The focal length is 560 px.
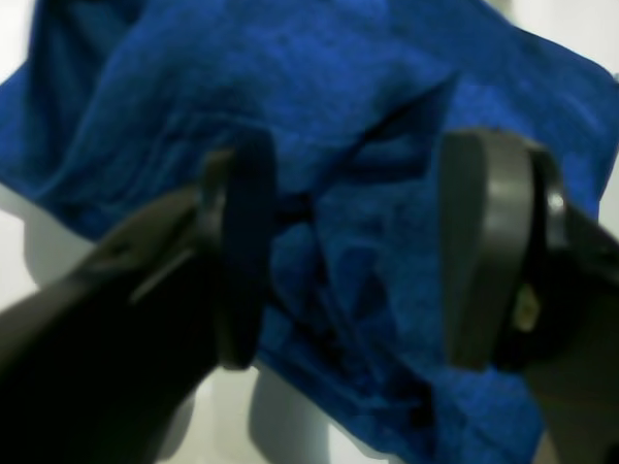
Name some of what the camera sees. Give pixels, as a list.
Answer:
- T-shirt (241,29)

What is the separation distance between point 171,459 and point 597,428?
131 millimetres

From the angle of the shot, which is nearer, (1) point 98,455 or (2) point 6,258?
(1) point 98,455

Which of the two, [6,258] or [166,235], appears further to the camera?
[6,258]

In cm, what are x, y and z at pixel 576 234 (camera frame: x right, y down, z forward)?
(4.1, 0.0, 8.2)

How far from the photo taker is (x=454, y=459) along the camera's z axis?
0.162m

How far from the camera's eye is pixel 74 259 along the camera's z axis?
0.556ft

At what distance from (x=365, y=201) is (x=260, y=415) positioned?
78 mm

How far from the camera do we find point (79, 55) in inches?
6.36

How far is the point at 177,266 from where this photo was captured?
0.273 ft

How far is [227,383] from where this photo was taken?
7.06 inches

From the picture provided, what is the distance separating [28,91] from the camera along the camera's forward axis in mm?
159

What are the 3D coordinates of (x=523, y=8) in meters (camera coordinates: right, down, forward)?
(0.099, -0.103, 0.243)

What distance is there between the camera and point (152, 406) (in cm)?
8.7

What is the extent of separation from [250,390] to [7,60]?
120 mm

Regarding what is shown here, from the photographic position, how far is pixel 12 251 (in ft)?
0.539

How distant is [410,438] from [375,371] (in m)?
0.034
